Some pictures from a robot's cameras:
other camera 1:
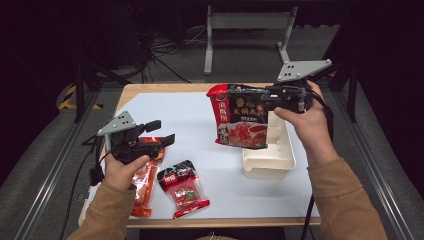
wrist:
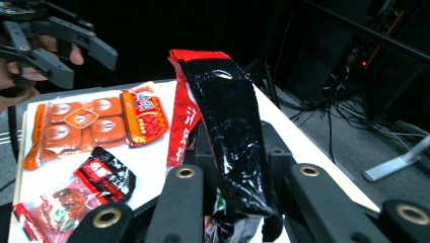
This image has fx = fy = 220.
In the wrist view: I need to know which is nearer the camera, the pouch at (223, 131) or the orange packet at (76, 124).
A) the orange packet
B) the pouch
B
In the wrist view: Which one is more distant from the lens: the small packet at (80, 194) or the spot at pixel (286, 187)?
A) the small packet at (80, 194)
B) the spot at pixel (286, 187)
A
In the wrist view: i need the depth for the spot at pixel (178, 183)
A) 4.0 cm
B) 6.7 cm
B
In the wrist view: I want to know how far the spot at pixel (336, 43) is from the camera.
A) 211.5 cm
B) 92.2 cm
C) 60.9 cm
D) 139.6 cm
D
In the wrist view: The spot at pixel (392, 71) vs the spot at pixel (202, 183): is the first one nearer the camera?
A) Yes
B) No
B
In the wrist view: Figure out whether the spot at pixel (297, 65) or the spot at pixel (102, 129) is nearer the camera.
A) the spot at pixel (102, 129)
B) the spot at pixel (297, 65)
A
